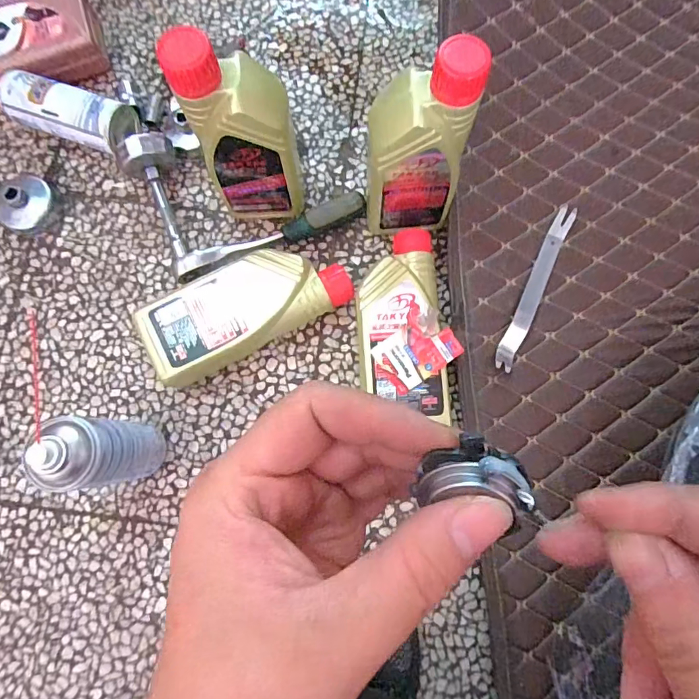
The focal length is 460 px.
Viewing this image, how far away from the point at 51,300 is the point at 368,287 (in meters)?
0.41

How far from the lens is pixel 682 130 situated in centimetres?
61.8

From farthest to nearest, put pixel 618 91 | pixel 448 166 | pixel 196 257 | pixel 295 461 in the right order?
pixel 618 91 > pixel 196 257 > pixel 448 166 > pixel 295 461

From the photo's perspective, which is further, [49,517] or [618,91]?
[618,91]

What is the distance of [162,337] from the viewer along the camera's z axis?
1.678 feet

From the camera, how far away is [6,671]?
501 millimetres

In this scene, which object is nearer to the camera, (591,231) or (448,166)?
(448,166)

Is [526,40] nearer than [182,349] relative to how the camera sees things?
No

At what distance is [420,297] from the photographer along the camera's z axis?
0.52m

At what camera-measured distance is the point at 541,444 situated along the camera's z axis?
540 millimetres

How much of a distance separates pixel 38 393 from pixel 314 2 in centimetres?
66.2

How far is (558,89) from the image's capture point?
2.025 feet

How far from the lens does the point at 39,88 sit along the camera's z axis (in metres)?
0.58

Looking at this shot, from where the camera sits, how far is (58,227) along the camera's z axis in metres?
0.61

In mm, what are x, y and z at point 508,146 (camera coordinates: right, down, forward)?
(205, -263, 596)

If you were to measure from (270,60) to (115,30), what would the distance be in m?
0.23

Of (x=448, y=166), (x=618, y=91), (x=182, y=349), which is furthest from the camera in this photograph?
(x=618, y=91)

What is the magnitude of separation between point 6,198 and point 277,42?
1.375 feet

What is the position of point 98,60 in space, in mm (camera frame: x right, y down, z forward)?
(-341, -393, 626)

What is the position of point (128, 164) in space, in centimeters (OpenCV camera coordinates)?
(-27.6, -23.1, 57.5)

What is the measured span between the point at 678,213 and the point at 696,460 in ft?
1.14

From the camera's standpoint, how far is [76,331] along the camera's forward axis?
1.916 feet

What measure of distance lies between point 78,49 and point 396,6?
444 mm
